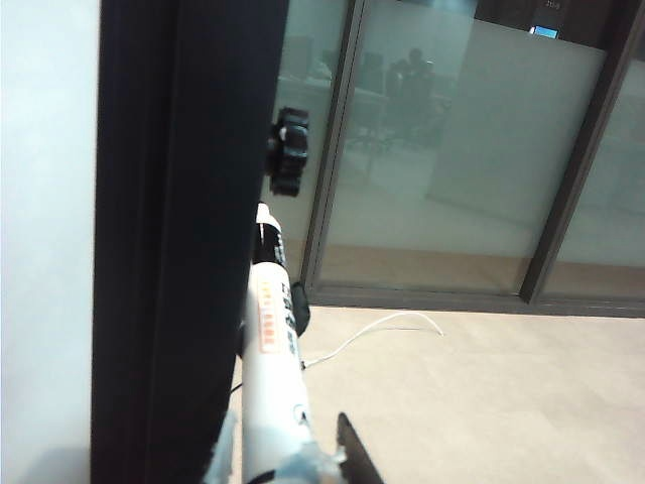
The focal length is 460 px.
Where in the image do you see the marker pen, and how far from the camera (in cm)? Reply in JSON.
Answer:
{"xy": [270, 333], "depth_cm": 11.7}

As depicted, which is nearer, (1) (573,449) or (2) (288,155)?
(2) (288,155)

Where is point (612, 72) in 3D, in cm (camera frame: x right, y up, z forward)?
(104.1, 61.7, 168.4)

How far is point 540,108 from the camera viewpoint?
5.687 feet

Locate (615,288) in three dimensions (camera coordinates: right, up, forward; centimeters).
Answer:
(138.1, -23.3, 221.7)

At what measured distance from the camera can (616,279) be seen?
2.192 meters

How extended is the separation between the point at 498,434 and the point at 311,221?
0.942m

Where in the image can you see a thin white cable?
(369, 326)

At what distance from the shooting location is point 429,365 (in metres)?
1.665

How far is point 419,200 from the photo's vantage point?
179.0cm

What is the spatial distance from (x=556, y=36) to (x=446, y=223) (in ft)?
2.499

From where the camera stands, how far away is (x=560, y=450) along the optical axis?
140.3 cm

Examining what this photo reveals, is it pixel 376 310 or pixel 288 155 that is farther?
pixel 376 310

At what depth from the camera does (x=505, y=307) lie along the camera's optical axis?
82.55 inches

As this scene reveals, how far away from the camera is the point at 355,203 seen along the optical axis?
173.5cm

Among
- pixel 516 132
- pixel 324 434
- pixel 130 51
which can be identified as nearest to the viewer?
pixel 130 51

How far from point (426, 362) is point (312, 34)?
1.192 m

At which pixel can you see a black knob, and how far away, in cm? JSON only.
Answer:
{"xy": [292, 152], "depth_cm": 10.8}

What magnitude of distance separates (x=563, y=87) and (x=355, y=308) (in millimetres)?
1166

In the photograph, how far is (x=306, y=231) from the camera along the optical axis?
1.754 metres
